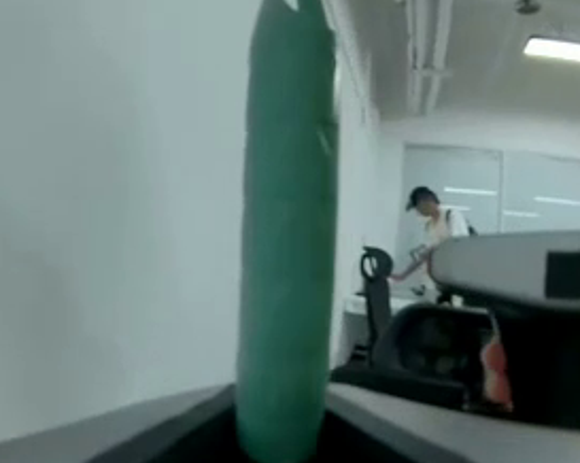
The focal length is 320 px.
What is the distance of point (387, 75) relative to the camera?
3214 mm

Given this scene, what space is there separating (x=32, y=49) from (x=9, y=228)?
7.57 inches

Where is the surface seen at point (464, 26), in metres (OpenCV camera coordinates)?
(1.762, -2.018, 2.701)

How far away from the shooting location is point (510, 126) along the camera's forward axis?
9.912 ft

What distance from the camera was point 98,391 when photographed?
392 millimetres

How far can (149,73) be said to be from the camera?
16.38 inches

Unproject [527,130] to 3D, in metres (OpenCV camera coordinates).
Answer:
(2.549, -1.062, 2.970)

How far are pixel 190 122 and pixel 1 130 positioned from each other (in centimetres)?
31.8

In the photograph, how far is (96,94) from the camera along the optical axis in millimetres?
338

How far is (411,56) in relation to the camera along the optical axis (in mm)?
2279

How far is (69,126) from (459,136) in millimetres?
3616

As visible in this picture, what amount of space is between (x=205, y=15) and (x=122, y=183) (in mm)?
358

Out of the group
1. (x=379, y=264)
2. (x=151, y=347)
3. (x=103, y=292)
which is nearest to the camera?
(x=103, y=292)

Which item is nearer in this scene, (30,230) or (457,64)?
(30,230)

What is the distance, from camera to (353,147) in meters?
2.021

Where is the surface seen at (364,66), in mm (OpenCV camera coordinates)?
(574, -1236, 2254)

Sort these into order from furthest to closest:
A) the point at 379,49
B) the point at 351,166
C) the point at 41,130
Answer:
the point at 379,49, the point at 351,166, the point at 41,130

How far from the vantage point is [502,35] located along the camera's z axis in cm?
263.6

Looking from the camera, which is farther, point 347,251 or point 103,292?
point 347,251

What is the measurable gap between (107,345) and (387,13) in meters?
3.351

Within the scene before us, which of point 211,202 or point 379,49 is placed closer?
point 211,202

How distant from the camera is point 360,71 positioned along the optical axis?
2.085 metres

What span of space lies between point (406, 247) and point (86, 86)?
10.836 feet
